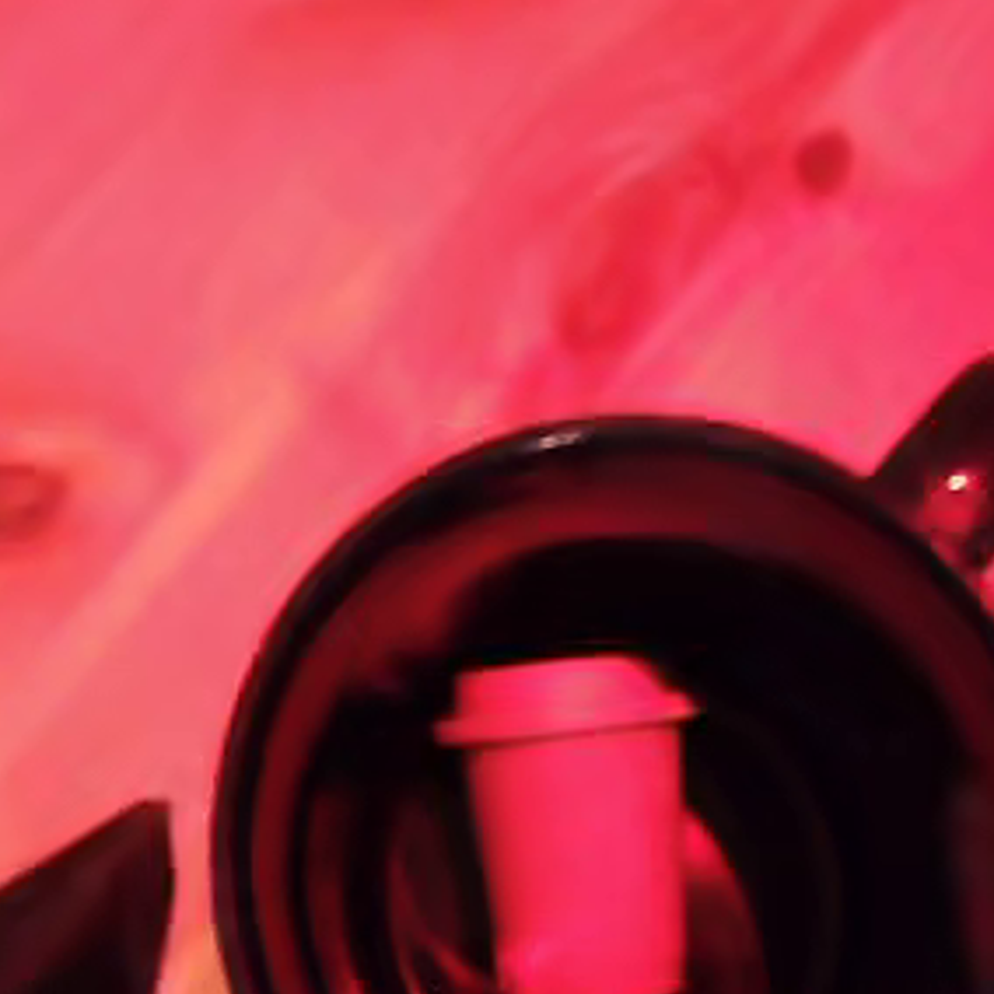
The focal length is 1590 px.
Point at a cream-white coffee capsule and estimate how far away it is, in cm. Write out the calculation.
Pixel: (568, 827)
Endpoints: (478, 848), (683, 823)
Size in the image = √((683 - 478)² + (848 - 823)²) = 207 px
Physical size ≈ 2.6 cm
Distance from the camera = focal length · physical size / size in the image = 1590 · 2.6 / 207 = 20.0 cm
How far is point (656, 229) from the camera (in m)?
0.270
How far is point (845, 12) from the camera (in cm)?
28.2
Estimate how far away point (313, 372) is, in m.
0.263
